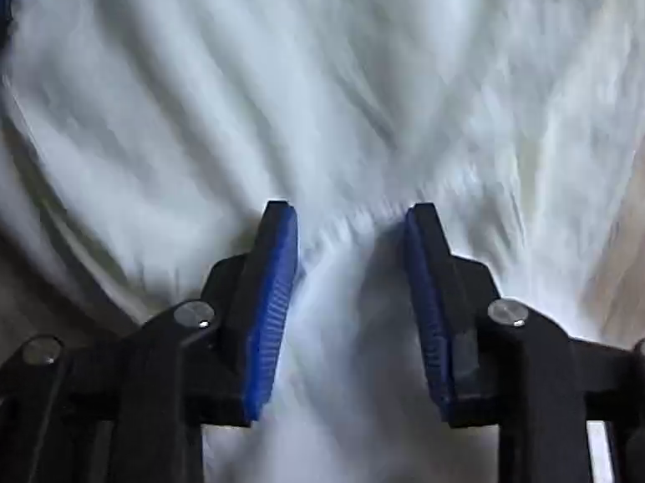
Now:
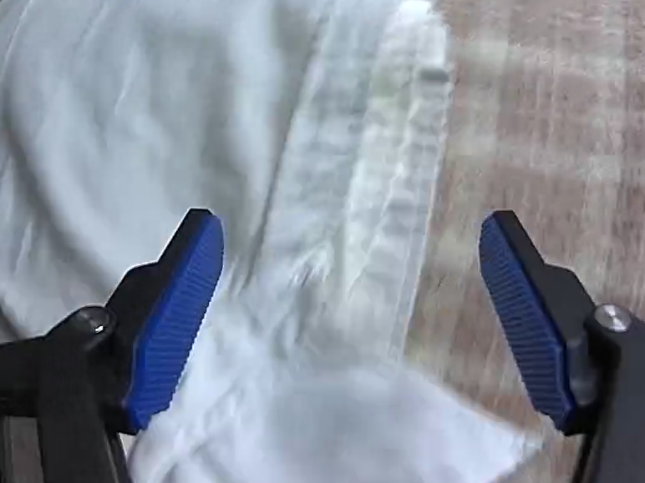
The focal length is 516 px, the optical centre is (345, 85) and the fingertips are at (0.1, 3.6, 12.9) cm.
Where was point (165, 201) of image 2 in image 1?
[315, 56]
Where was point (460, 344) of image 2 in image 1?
[621, 306]
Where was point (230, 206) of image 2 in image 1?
[409, 75]
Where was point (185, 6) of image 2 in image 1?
out of view
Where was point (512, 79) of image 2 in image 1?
out of view
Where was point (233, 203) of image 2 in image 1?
[414, 72]
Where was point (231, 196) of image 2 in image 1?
[413, 64]
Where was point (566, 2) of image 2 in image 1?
out of view
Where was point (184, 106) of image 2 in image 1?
out of view
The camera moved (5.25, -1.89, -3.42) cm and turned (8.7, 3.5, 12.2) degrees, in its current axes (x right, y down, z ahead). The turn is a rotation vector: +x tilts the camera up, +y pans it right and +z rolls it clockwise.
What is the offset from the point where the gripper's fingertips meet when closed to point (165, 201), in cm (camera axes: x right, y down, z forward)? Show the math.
Match in image 1: (315, 56)
Lens distortion: too large to triangulate
Depth ≈ 18.7 cm
Right of the camera ≈ -7.0 cm
Down from the camera ≈ 4.5 cm
Offset = (right, down, depth) - fingertips = (-7.0, 4.5, 18.7) - (0.1, 3.6, 12.9) = (-7.1, 0.9, 5.8) cm
Between the fingers? no
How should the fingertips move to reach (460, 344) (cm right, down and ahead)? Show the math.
Match in image 1: (621, 306)
Lens distortion: too large to triangulate
Depth ≈ 16.1 cm
Right of the camera ≈ 4.0 cm
Down from the camera ≈ 9.1 cm
Offset = (right, down, depth) - fingertips = (4.0, 9.1, 16.1) - (0.1, 3.6, 12.9) = (3.9, 5.5, 3.2) cm
Between the fingers? no
